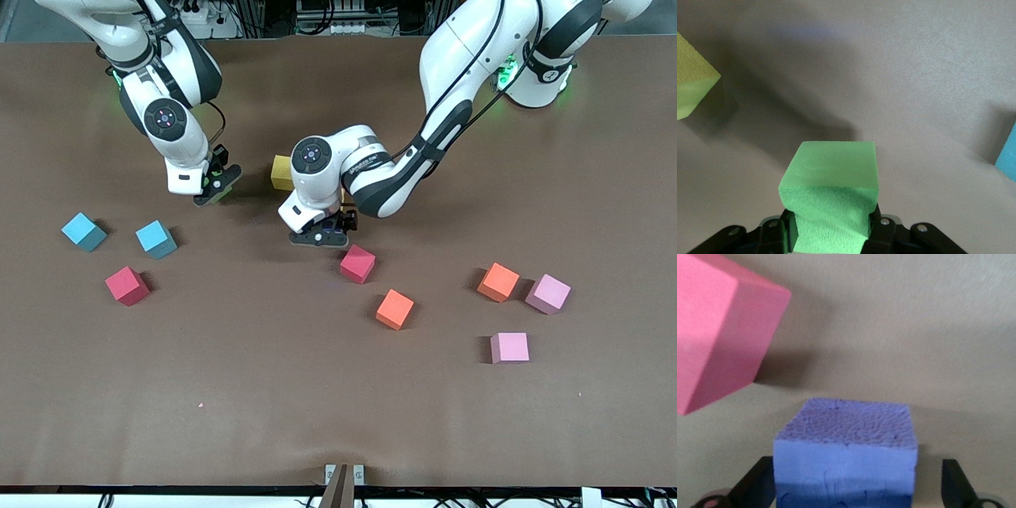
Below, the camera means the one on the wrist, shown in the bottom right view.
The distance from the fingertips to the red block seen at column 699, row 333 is 4.3 in.
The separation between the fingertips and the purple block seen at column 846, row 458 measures 2.3 in.
